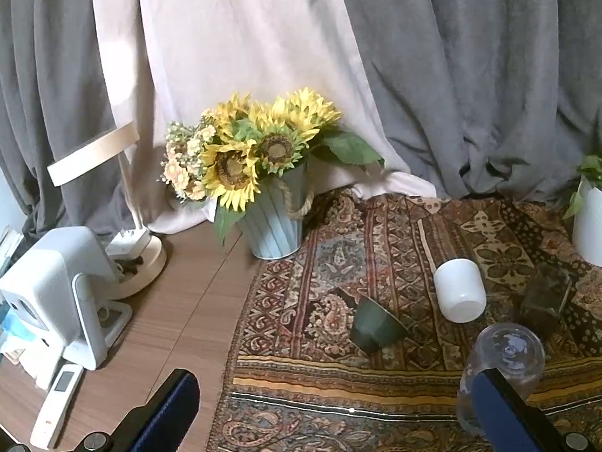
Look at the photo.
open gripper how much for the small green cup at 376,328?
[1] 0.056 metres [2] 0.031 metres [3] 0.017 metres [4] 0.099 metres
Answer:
[1] 0.056 metres
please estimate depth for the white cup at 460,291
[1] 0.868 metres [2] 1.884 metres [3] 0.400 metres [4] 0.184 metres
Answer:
[3] 0.400 metres
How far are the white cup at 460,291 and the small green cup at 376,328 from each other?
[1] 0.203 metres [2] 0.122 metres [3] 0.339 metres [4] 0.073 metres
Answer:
[2] 0.122 metres
